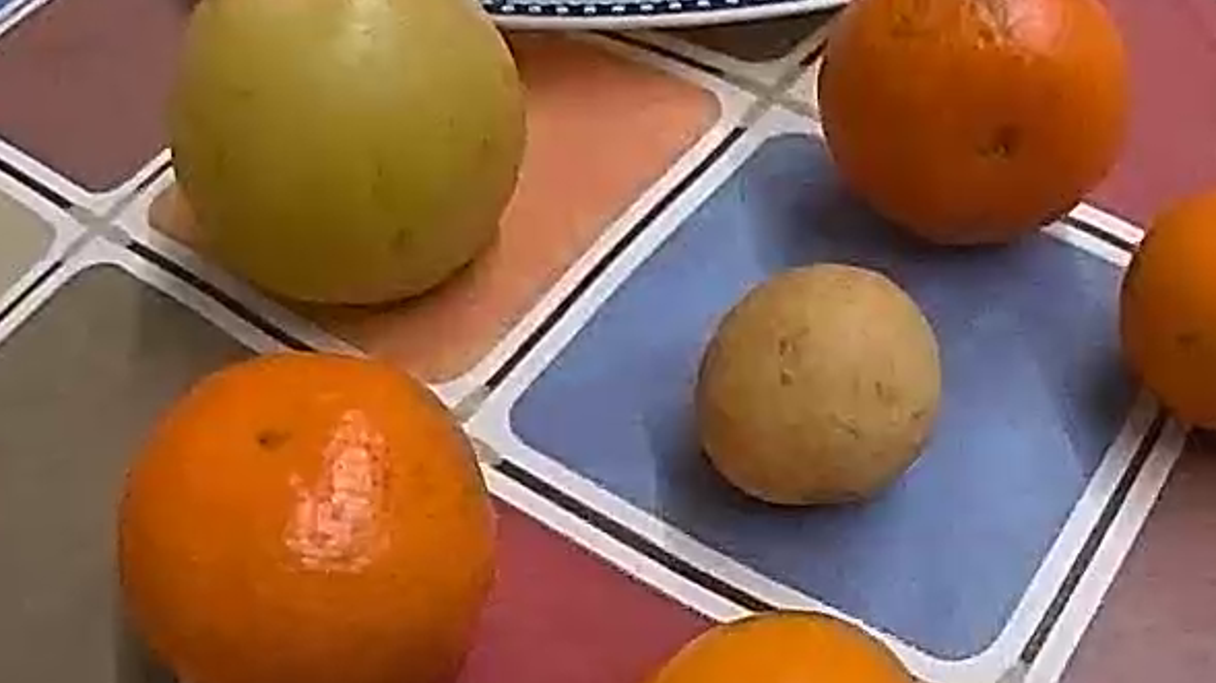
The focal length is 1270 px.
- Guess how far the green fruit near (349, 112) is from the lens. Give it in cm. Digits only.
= 14.0
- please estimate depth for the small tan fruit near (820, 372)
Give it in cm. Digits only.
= 13.6
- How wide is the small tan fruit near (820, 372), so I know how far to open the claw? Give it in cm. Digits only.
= 2.7
